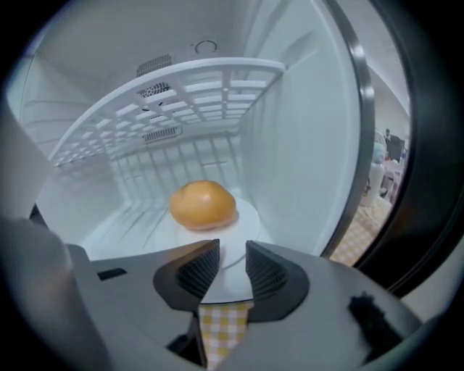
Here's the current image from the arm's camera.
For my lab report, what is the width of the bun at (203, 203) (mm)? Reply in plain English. The real-world width of the bun at (203, 203) is close to 60 mm.
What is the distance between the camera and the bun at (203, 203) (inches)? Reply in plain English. From where the picture was taken, the bun at (203, 203) is about 4.6 in away.
